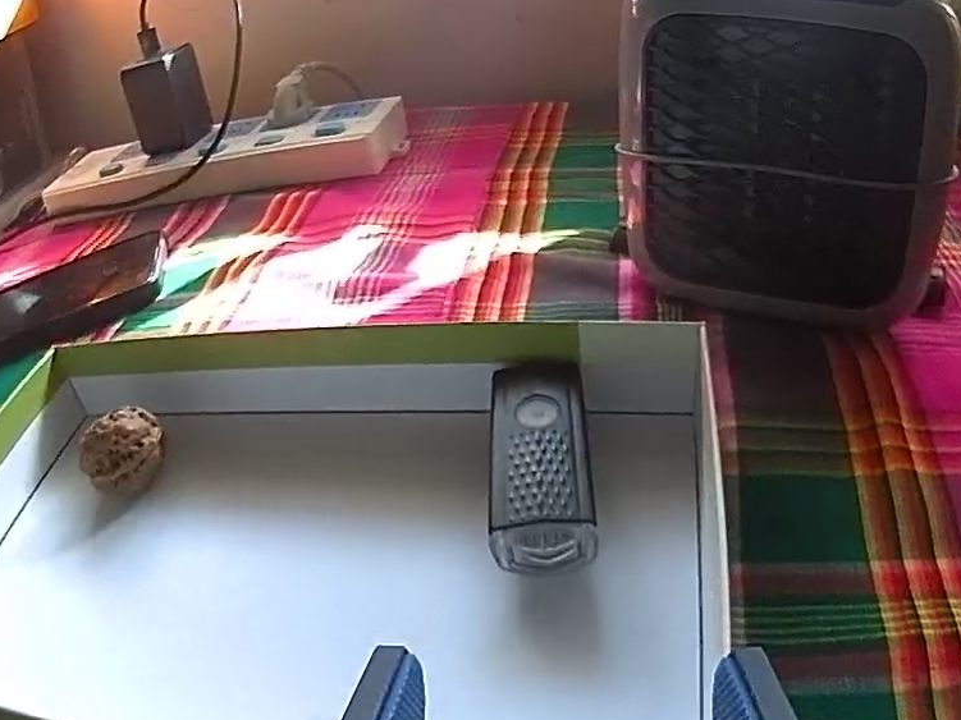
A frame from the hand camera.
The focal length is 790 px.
Query: Suppose a toss meant for the black light hit the walnut instead. Did it go wide to the right or left of the target, as seen by the camera?
Result: left
Query: Cutting a strip off one side of this photo to lose the black light but keep the walnut, which side should I cut, right or left?
Result: right
